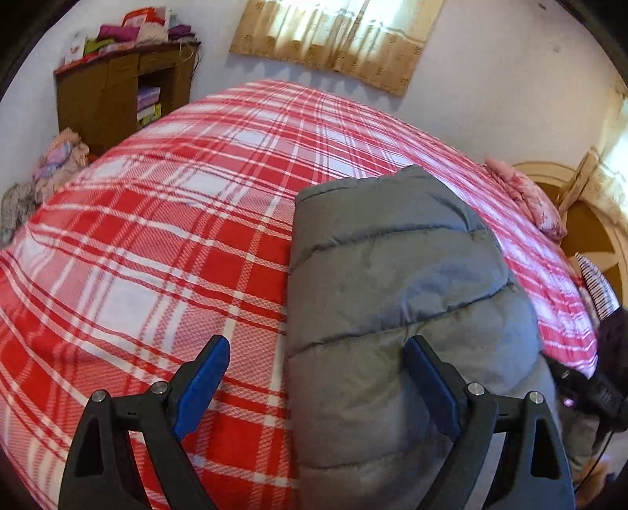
From where the picture was taken, the spot at pixel (232, 140) is about 0.327 m away.
Along the camera's viewing axis, the spot at pixel (366, 254) is 0.146 m out.
Weighing the spot at pixel (333, 148) against the spot at pixel (136, 272) for camera distance, the nearer is the spot at pixel (136, 272).
Along the camera's viewing axis, the spot at pixel (131, 287) is 0.142 m out.
The spot at pixel (123, 235) is at a depth of 0.164 m.
A straight line from the spot at pixel (123, 235) to the spot at pixel (131, 287) would be 0.061 m long.
